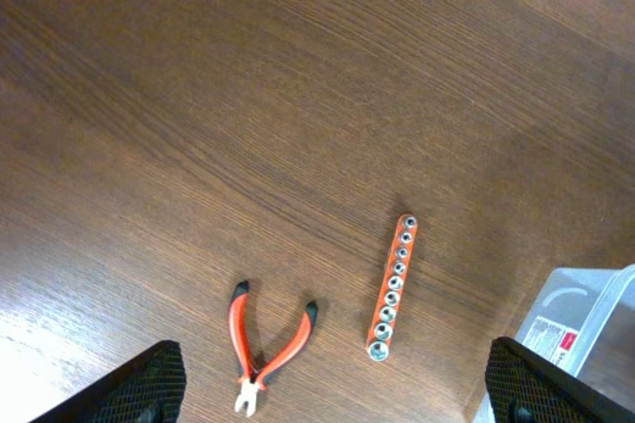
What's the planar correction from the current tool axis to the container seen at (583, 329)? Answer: 0.159 m right; 0.103 m down
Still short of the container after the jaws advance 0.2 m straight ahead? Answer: no
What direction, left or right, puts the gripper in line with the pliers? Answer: left
